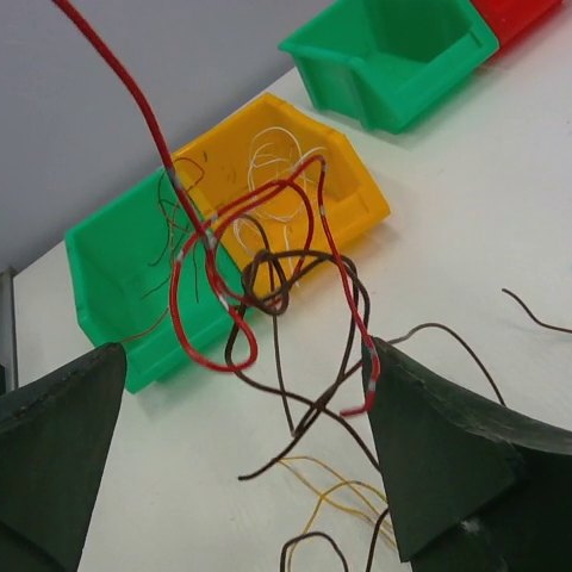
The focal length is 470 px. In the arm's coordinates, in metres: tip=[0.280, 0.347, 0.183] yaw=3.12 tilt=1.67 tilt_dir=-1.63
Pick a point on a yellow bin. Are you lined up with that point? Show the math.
Yellow bin: at (260, 143)
Going straight down, the gripper lands at: (373, 520)
Offset right in the picture ≈ -0.034 m
Offset up in the picture ≈ 0.334 m
Picture right, in the arm's axes = (cos(yaw), sin(yaw)) = (cos(3.12), sin(3.12)) = (-1.000, 0.022)
Picture up, in the arm's axes = (-sin(yaw), cos(yaw)) = (-0.022, -1.000)
Move = offset right * picture right + offset up * picture up = -0.034 * (-1.000, 0.022) + 0.334 * (-0.022, -1.000) = (0.027, -0.335) m
Goal = tip + move = (0.280, 0.347) + (0.027, -0.335) = (0.307, 0.012) m
Distance to move = sqrt(0.027^2 + (-0.335)^2) = 0.336 m
Lined up (within 0.02 m)? 0.336 >= 0.02, so no
